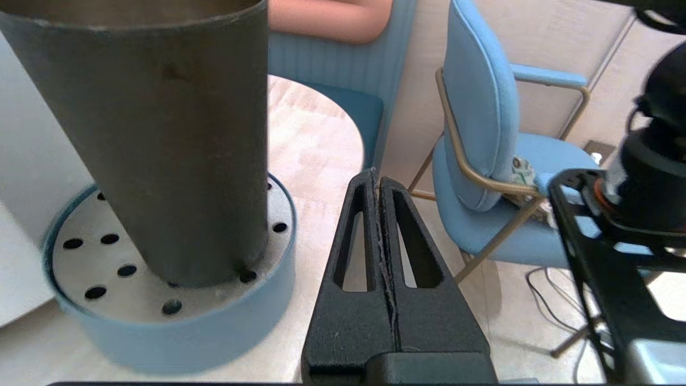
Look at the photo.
What depth would a depth sensor at the camera report for point [635, 73]?
(A) 67.3 centimetres
(B) 105.1 centimetres
Answer: B
How far is point [7, 211] located from point [515, 271]?
(A) 191.3 centimetres
(B) 129.3 centimetres
Answer: B
Guess how far point [377, 90] is from the lens.
(A) 24.8 centimetres
(B) 40.8 centimetres
(C) 110.8 centimetres
(D) 67.2 centimetres
Answer: C
how far is it point [635, 73] to point [628, 34]
(A) 7.5 centimetres
(B) 12.7 centimetres
Answer: B
